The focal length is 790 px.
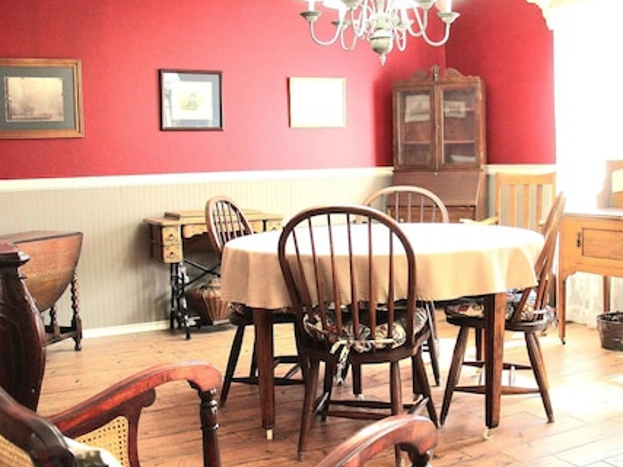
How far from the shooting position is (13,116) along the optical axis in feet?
16.1

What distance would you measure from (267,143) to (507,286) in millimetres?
3023

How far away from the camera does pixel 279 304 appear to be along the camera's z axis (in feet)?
9.52

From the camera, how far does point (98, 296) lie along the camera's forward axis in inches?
203

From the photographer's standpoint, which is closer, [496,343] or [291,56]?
[496,343]

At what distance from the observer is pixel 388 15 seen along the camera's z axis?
10.9ft

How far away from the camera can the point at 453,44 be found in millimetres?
6000

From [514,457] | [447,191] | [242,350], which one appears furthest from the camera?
[447,191]

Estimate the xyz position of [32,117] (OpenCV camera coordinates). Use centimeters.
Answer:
(-170, -71, 496)

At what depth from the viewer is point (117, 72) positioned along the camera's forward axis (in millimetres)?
5137

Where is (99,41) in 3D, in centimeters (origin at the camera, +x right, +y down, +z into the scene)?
(-133, -121, 508)

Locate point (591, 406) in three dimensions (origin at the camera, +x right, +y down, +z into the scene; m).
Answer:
(1.19, 0.73, 3.28)

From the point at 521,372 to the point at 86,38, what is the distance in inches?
131

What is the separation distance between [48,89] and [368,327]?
3.08 metres

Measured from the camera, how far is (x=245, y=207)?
5499 mm

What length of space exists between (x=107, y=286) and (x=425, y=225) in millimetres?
2350

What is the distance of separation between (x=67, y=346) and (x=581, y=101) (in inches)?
138

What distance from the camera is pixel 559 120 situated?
16.4 feet

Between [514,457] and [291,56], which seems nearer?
[514,457]

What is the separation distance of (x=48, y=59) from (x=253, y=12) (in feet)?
4.57

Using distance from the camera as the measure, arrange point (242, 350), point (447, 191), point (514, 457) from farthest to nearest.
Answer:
point (447, 191) > point (242, 350) > point (514, 457)

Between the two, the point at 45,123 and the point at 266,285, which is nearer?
the point at 266,285

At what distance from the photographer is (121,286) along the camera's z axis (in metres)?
5.22
